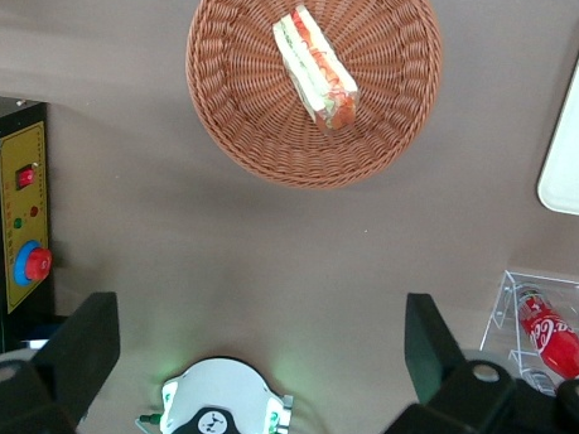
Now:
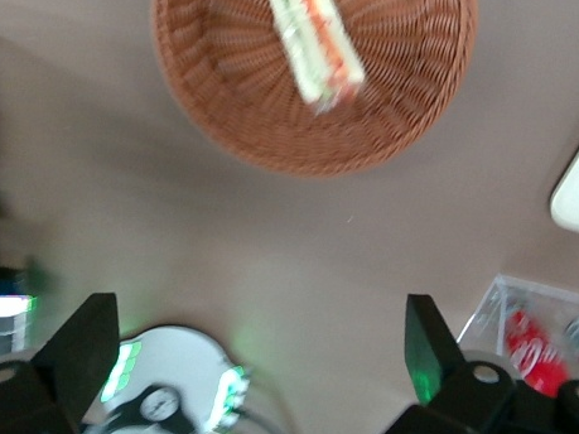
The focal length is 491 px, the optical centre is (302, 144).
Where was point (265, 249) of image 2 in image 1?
[295, 268]
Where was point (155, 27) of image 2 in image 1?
[190, 76]
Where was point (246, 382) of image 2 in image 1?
[289, 413]
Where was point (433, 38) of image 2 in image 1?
[410, 61]
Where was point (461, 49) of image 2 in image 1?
[432, 65]
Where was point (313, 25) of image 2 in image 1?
[313, 56]
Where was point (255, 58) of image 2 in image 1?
[271, 95]
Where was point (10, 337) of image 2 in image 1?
hidden
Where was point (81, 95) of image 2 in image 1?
[128, 146]
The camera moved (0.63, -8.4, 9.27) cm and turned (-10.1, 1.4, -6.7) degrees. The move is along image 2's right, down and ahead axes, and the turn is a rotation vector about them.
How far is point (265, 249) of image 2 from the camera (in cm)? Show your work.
Same point in image 1: (295, 268)
Lens distortion: small
With the camera's turn undone = (295, 268) rotated by (10.1, -1.4, 6.7) degrees = (274, 177)
Shift in y = 177 − 249 = -72 px
Pixels from centre = 177 − 144 = 33 px
Depth = (focal length × move down − pixels from centre × move ahead) ÷ shift = (491 × (-8.4) − 33 × 9.27) ÷ (-72) = (-4124.4 − 305.91) ÷ (-72) = -4430.31 ÷ (-72) = 61.5 cm
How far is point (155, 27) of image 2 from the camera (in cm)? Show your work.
Same point in image 1: (190, 76)
Lens distortion: small
With the camera's turn undone = (190, 76) rotated by (10.1, -1.4, 6.7) degrees = (186, -30)
Shift in y = -30 − 27 = -57 px
Pixels from centre = -30 − 144 = -174 px
Depth = (focal length × move down − pixels from centre × move ahead) ÷ shift = (491 × (-8.4) − (-174) × 9.27) ÷ (-57) = (-4124.4 − (-1612.98)) ÷ (-57) = -2511.42 ÷ (-57) = 44.1 cm
